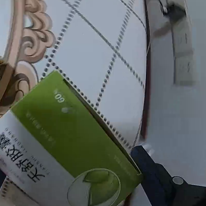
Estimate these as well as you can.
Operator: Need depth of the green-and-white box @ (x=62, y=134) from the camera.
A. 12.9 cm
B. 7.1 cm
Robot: B
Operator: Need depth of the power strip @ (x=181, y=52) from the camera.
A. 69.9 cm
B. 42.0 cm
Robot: B
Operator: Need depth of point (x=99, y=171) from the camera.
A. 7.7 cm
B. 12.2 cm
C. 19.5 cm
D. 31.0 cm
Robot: A
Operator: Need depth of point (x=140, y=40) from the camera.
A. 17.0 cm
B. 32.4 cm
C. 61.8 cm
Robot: A
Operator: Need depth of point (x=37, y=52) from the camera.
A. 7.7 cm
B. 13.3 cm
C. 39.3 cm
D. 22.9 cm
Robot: B
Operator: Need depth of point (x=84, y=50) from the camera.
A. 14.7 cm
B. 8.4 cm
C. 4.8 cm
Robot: A
